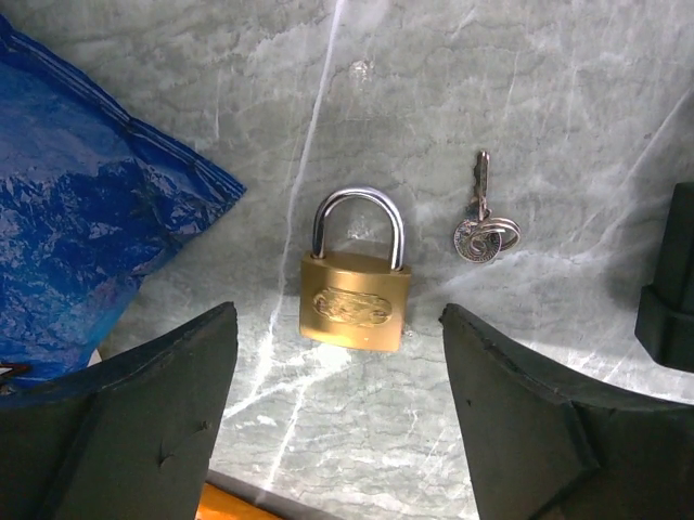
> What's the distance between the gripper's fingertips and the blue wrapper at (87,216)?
~8.5 centimetres
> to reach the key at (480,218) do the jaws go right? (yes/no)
yes
